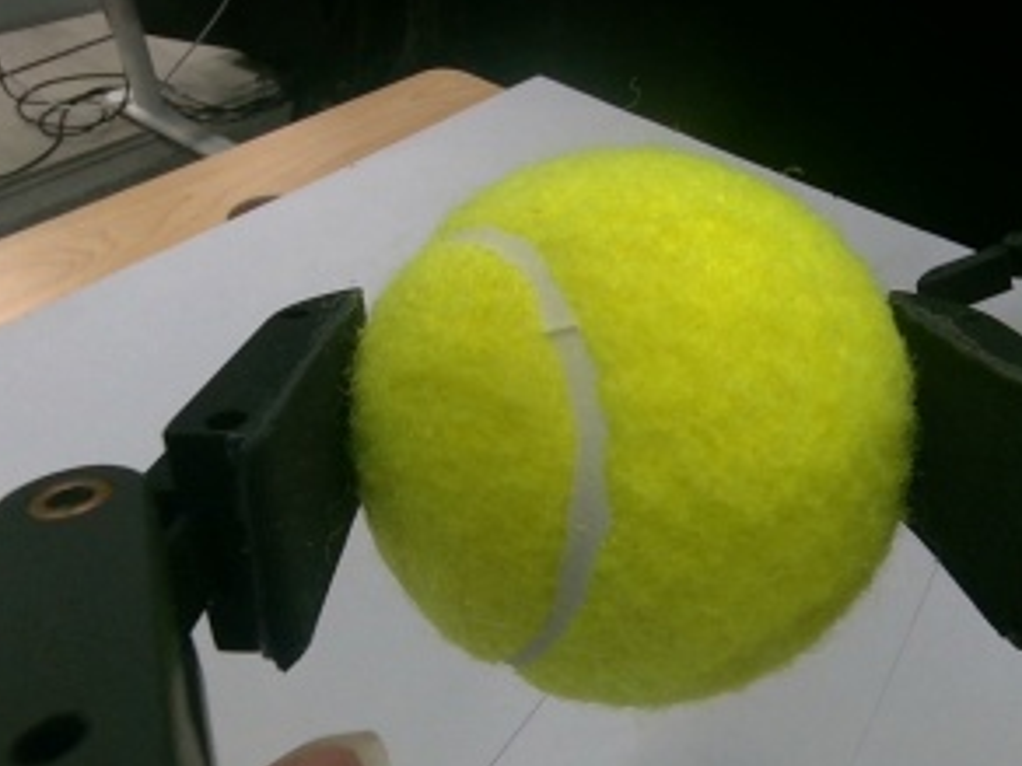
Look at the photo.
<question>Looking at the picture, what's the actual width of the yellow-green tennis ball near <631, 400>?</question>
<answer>6.9 cm</answer>
